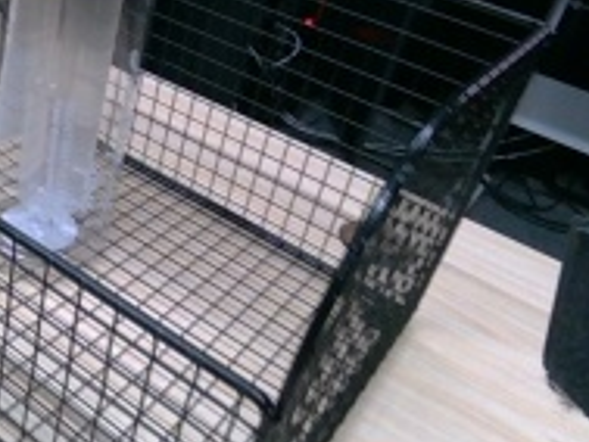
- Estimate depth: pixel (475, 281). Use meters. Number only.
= 0.44
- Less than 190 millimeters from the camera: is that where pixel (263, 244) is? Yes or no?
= No.
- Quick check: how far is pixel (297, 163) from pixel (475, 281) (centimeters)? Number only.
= 14
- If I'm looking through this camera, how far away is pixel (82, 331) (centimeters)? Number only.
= 30
